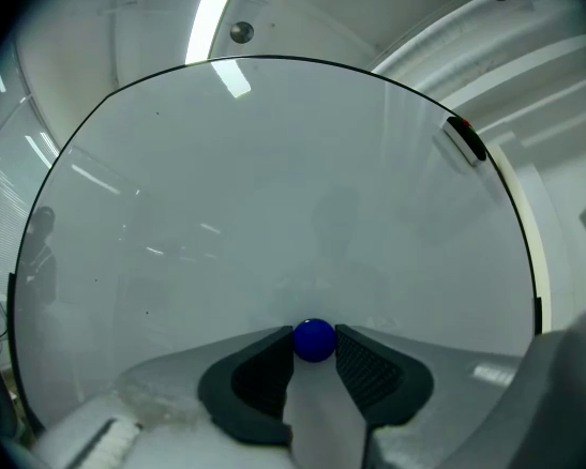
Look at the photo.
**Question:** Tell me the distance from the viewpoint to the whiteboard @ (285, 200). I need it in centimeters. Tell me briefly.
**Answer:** Looks like 13.7 cm.

